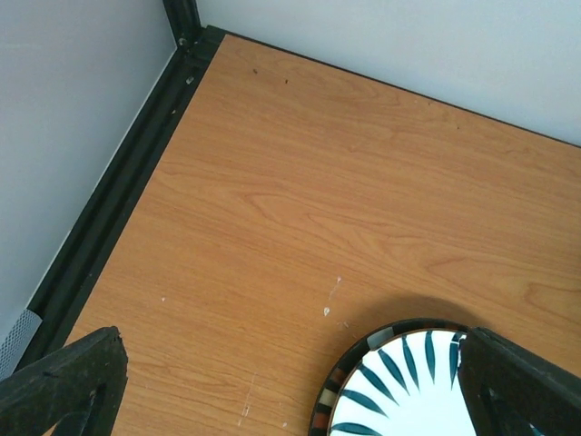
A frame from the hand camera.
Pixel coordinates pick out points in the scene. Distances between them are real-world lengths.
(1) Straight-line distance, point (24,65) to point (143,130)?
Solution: The Euclidean distance from point (24,65) to point (143,130) measures 6.2 inches.
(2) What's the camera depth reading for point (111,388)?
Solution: Along the camera's viewing axis, point (111,388) is 3.5 inches out.
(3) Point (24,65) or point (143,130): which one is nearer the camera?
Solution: Comparing point (24,65) and point (143,130), the smaller distance from the camera belongs to point (24,65).
